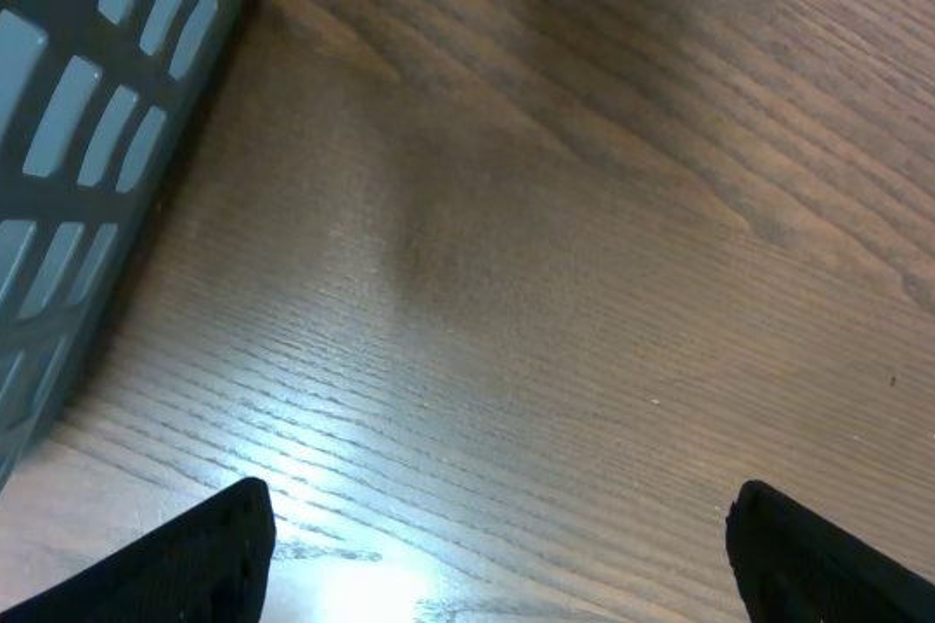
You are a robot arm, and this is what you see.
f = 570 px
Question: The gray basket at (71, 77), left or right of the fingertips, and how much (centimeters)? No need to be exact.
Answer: It comes to 9 cm to the left.

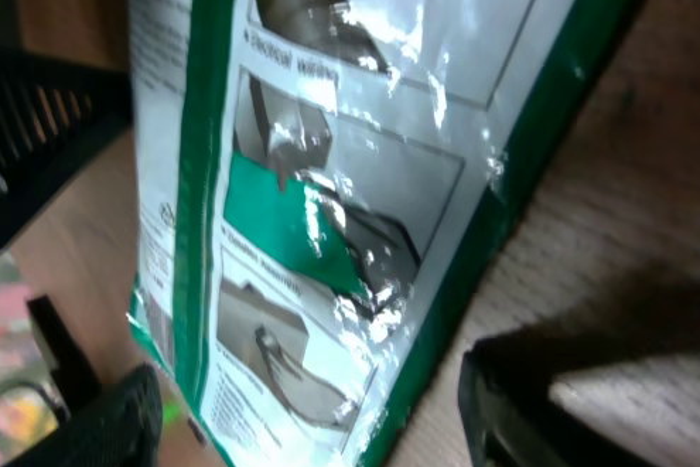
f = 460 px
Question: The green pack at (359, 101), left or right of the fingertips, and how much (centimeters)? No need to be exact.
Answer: It comes to 1 cm to the right.

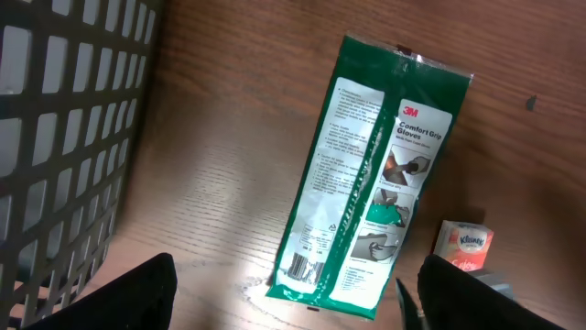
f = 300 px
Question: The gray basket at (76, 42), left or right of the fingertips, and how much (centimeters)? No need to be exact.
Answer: It comes to 11 cm to the left.

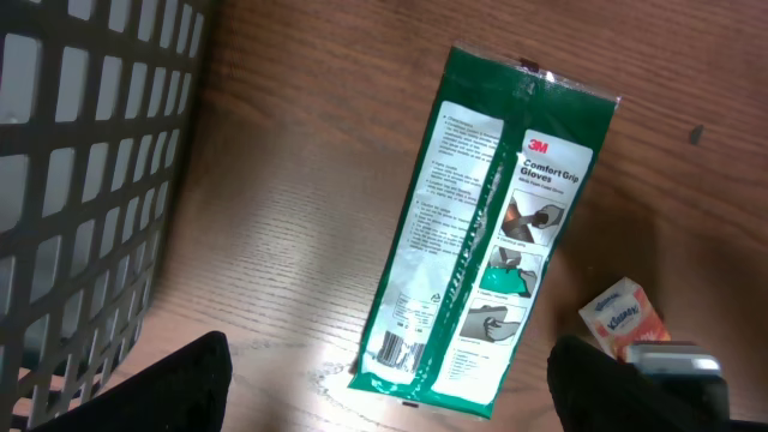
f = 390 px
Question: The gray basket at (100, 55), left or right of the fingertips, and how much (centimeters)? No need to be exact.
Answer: It comes to 11 cm to the left.

